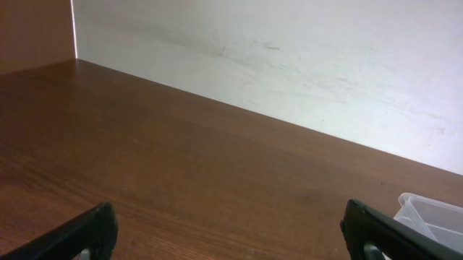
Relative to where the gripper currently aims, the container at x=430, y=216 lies twenty-four centimetres to the right and fifteen centimetres down.
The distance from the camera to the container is twenty-eight centimetres.
